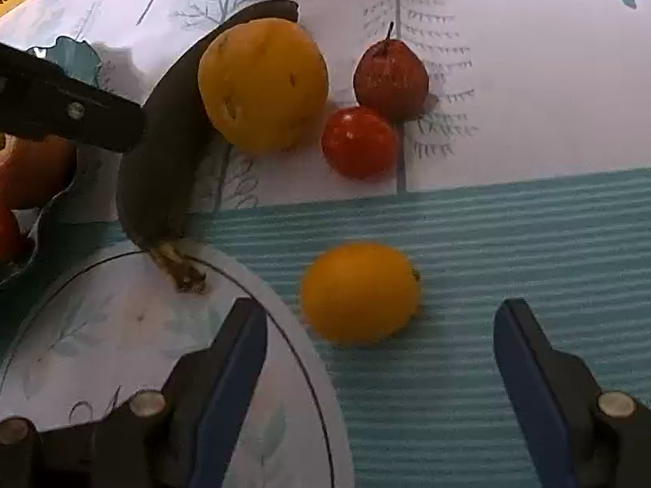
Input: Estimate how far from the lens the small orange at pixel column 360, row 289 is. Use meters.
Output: ~0.14 meters.
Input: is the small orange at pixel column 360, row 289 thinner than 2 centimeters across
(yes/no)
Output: No.
